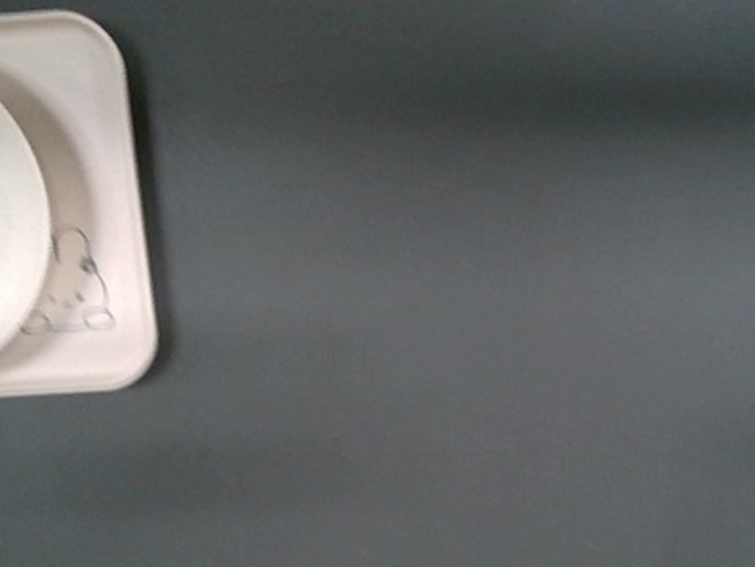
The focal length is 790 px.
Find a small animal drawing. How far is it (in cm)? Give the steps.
Location: (73, 304)
Edge pixels: (65, 227), (69, 330)
Span in pixels = √((69 - 65)² + (330 - 227)²) = 103 px
Actual span ≈ 6.3 cm
Depth = focal length · actual span / span in pixels = 790 · 6.3 / 103 = 48.3 cm
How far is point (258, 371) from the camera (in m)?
0.49
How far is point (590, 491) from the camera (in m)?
0.50
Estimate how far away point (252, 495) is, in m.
0.50
